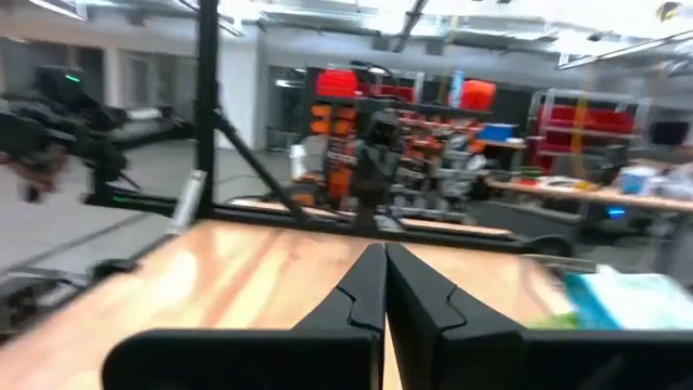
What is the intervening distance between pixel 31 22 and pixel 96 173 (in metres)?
5.66

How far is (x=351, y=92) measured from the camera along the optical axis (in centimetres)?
281.3

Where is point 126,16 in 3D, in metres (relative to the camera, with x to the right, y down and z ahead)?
(-2.936, -2.399, 4.605)

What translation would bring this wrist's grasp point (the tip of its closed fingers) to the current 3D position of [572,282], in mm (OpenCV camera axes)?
(237, 75, 273)

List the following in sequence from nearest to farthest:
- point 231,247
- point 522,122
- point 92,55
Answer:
point 231,247
point 522,122
point 92,55

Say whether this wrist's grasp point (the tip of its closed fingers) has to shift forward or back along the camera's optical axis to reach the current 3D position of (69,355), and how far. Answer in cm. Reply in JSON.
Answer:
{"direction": "forward", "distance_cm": 23.2}

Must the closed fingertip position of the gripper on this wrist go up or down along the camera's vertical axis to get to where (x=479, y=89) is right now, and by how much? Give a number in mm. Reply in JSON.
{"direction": "up", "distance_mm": 711}

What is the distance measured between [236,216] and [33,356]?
47.0cm

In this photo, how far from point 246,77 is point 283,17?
3.116ft

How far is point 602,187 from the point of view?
2633mm

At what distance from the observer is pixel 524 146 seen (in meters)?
3.55

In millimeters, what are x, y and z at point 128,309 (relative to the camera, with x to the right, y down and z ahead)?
(-268, 137, 426)

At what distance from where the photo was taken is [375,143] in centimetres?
60.2

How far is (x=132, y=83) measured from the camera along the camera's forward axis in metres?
4.76

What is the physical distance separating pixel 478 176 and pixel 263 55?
364.4 cm

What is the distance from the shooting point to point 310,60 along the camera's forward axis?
4847 mm

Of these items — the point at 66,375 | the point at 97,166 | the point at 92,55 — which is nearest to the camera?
the point at 66,375

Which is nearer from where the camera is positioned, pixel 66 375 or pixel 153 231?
pixel 66 375

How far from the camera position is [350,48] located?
4.80 metres

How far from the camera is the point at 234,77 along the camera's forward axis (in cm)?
491.0

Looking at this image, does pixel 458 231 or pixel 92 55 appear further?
pixel 92 55

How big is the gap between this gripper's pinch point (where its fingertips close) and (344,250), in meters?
0.59

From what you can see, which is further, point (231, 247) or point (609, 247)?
point (609, 247)

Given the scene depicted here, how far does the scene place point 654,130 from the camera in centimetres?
333.7

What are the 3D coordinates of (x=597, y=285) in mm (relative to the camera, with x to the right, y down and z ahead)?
(267, 94, 369)

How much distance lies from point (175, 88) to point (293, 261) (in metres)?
5.04

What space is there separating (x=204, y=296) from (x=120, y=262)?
0.16 metres
